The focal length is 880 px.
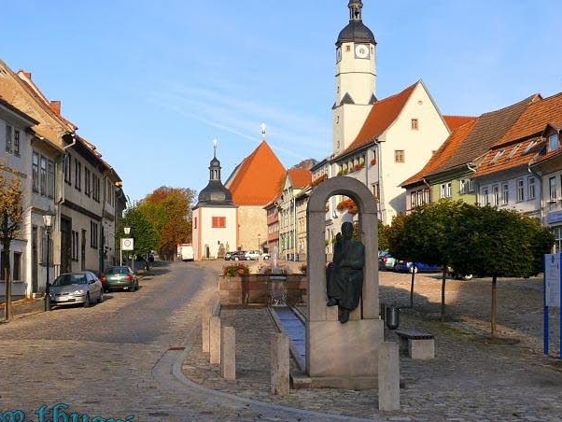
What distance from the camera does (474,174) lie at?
179 ft

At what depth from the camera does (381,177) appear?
7812cm

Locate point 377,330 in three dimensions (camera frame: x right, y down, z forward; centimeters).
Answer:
(138, 171, 1258)

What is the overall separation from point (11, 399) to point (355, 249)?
4976 mm

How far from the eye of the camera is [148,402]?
35.8 ft

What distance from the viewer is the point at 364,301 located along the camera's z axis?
1266cm

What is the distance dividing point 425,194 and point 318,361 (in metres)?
55.2

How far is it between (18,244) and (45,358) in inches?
839

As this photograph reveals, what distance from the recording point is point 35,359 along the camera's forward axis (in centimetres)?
1569

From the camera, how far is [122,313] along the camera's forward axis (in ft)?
96.5

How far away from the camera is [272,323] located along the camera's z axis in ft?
80.3

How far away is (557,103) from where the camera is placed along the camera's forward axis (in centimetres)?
4976

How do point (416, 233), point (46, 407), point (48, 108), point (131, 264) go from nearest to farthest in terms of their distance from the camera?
point (46, 407) < point (416, 233) < point (48, 108) < point (131, 264)

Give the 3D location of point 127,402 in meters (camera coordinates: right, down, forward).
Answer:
(-1.88, 2.34, 10.87)

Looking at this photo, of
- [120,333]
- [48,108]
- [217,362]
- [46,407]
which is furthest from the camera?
[48,108]

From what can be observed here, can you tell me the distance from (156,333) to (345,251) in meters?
10.3

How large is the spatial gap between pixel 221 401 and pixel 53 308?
73.1 feet

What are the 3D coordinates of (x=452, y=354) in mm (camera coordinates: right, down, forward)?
(3431, 2869, 17615)

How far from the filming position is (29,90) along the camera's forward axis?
43.8 metres

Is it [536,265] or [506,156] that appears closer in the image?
[536,265]

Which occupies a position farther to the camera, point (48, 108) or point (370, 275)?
point (48, 108)

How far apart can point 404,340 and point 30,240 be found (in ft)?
80.6

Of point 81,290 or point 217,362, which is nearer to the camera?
point 217,362
